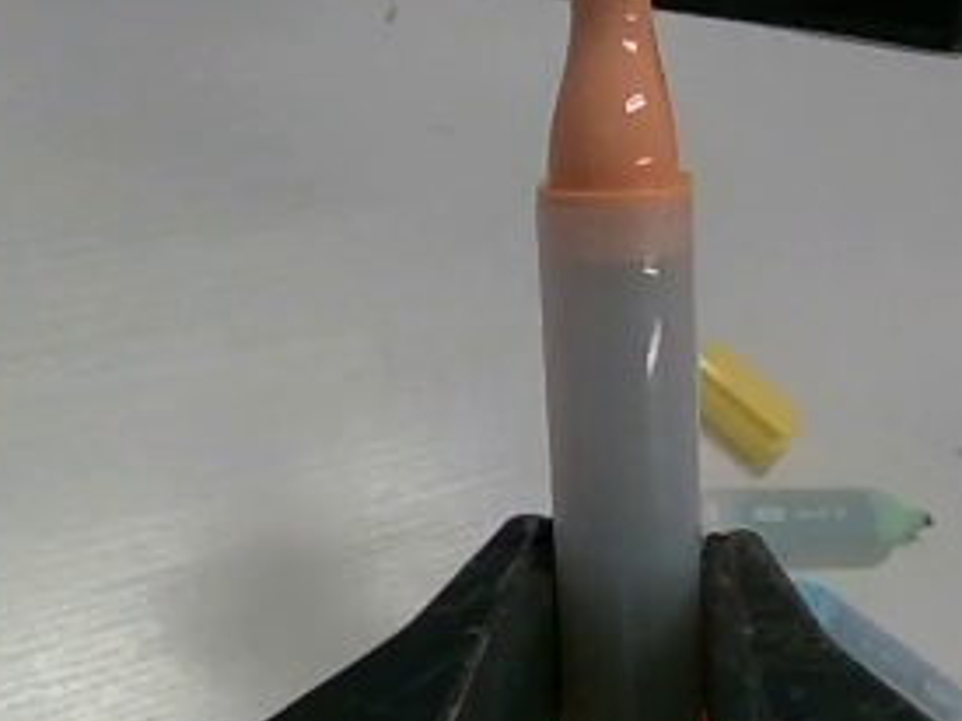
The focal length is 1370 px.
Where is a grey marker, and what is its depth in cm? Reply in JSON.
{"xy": [617, 421], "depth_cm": 12.1}
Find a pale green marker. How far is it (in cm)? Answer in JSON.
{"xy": [820, 526], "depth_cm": 46.0}
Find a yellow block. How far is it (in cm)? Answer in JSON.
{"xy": [746, 407], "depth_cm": 46.3}
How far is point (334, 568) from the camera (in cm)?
37.8
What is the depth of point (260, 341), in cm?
40.0
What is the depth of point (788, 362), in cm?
50.6
